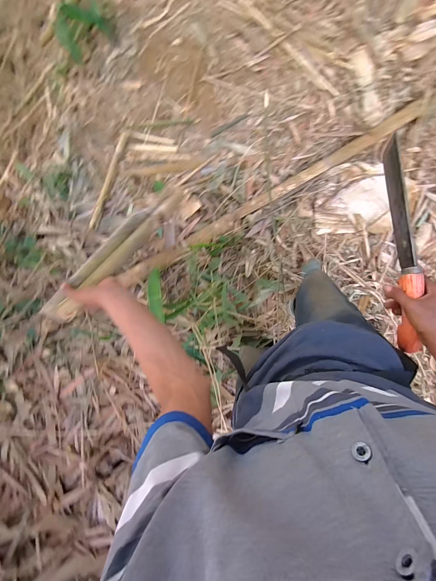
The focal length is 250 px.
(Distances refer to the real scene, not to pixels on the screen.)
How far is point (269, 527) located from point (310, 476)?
0.140ft

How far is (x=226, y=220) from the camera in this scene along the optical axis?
3.833 ft

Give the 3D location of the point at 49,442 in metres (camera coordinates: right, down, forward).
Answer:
(-0.779, 0.706, 1.176)

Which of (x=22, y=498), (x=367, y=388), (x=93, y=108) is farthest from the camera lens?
(x=93, y=108)

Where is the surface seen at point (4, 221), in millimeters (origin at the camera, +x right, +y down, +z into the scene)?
(-1166, -380, 1409)

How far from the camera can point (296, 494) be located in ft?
0.53

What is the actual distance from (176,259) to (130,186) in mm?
432

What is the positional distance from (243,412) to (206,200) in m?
1.05

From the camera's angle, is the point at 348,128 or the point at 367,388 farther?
the point at 348,128

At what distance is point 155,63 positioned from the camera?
1.26 meters

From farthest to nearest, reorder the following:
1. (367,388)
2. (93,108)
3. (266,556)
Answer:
1. (93,108)
2. (367,388)
3. (266,556)

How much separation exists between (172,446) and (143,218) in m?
0.45

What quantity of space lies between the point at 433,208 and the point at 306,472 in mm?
1505

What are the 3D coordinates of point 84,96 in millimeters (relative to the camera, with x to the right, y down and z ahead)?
(-684, -1001, 1328)

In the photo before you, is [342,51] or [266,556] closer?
[266,556]

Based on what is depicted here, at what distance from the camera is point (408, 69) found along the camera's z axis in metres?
1.15

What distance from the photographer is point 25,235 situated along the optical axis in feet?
4.61

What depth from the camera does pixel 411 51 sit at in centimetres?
112.7

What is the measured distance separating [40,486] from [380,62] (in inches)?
97.91

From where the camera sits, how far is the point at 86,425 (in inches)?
44.77

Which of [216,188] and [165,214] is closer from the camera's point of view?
[165,214]

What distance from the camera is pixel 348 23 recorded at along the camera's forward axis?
4.006ft

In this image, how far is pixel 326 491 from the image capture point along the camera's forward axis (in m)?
0.16
